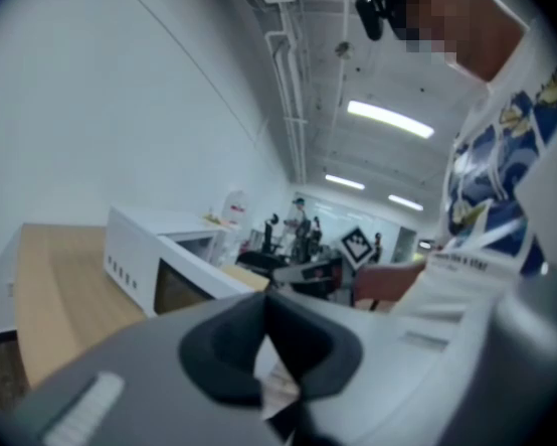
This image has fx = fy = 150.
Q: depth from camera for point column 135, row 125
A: 0.60 m
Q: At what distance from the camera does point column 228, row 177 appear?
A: 1.83 m
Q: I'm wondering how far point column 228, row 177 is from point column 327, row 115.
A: 2.84 m
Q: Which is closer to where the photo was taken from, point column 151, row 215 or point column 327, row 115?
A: point column 151, row 215
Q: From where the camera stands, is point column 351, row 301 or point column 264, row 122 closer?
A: point column 351, row 301
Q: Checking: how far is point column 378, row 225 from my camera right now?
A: 4.86 m
